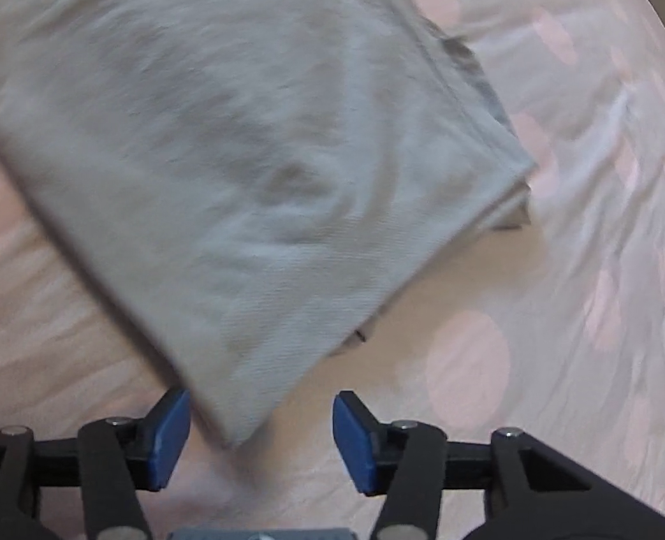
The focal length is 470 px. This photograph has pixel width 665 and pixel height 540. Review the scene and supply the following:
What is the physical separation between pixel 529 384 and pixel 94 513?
0.301 meters

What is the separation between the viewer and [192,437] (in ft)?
0.634

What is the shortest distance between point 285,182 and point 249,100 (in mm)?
44

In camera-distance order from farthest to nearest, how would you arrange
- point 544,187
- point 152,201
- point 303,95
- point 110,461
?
point 544,187, point 303,95, point 152,201, point 110,461

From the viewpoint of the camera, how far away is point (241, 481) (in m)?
0.201

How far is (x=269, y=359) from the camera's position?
20.8cm

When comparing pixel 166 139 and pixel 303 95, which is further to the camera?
pixel 303 95

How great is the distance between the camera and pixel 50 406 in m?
0.166

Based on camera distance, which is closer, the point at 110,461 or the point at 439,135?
the point at 110,461

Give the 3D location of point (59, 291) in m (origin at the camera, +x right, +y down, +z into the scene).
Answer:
(-0.113, 0.008, 0.178)

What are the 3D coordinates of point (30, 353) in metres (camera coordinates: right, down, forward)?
(-0.122, 0.033, 0.167)

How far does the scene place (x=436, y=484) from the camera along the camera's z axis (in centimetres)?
7.4

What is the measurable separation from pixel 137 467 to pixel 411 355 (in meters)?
0.190

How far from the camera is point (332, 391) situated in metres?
0.229

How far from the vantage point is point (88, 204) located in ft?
0.612

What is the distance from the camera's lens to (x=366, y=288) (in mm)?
236

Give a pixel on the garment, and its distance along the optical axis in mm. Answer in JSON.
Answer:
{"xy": [208, 126], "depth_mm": 215}

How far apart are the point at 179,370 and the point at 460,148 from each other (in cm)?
20.7
